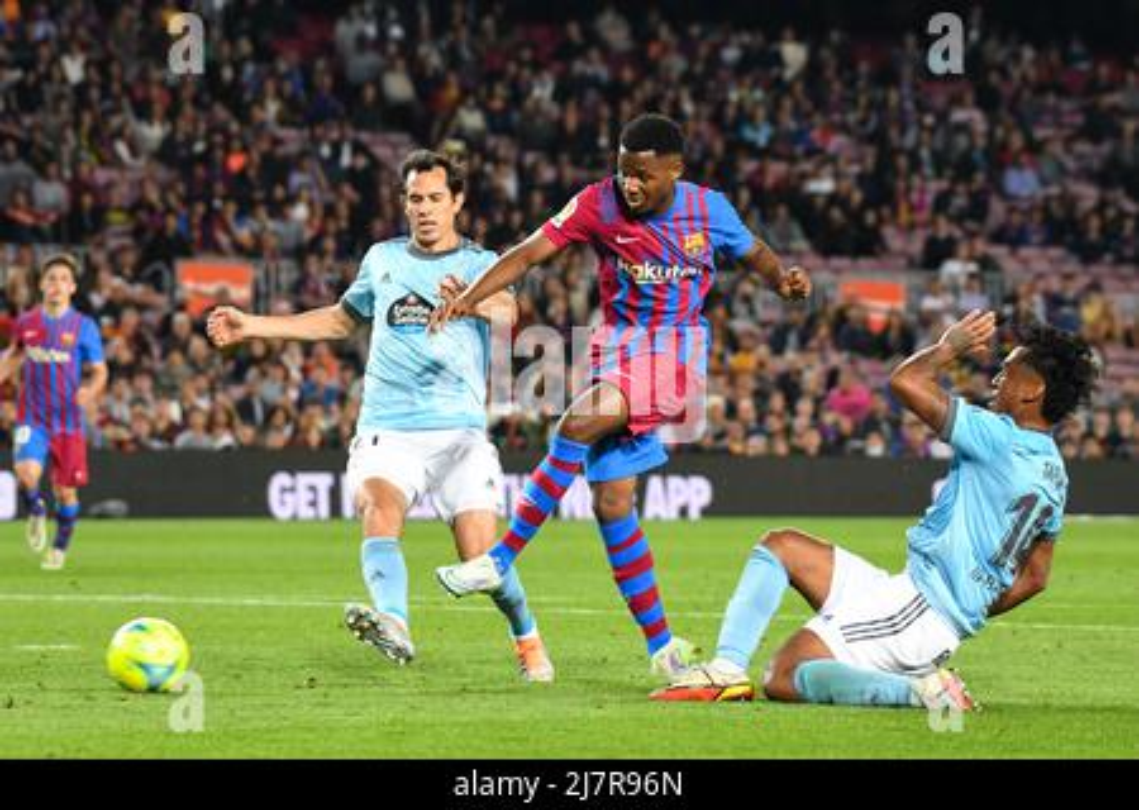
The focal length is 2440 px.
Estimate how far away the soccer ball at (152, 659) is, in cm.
975.8
